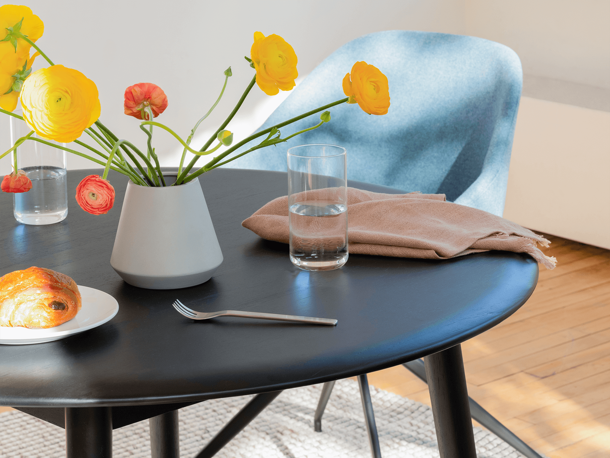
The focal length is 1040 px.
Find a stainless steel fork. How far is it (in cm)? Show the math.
Pixel: (249, 315)
Endpoints: (174, 307), (335, 322)
Size in pixels = sqrt((335 - 174)**2 + (322 - 307)**2) = 162 px
Physical size ~ 16.6 cm
Distance from the camera = focal length * physical size / size in pixels = 1040 * 16.6 / 162 = 106.6 cm
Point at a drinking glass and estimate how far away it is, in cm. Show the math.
Pixel: (317, 205)
Endpoints: (316, 144), (319, 269)
Size in pixels = sqrt((319 - 316)**2 + (269 - 144)**2) = 125 px
Physical size ~ 14.2 cm
Distance from the camera = focal length * physical size / size in pixels = 1040 * 14.2 / 125 = 118.1 cm
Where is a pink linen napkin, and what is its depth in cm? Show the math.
Pixel: (410, 226)
Endpoints: (246, 219), (546, 241)
Size in pixels = sqrt((546 - 246)**2 + (241 - 219)**2) = 301 px
Physical size ~ 37.1 cm
Distance from the camera = focal length * physical size / size in pixels = 1040 * 37.1 / 301 = 128.2 cm
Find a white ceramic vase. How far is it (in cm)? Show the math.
Pixel: (165, 237)
Endpoints: (165, 174), (165, 288)
Size in pixels = 288 - 174 = 114 px
Physical size ~ 12.2 cm
Distance from the camera = focal length * physical size / size in pixels = 1040 * 12.2 / 114 = 111.3 cm
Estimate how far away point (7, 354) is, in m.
1.01
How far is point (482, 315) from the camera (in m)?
1.08
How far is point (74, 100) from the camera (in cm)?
96.6
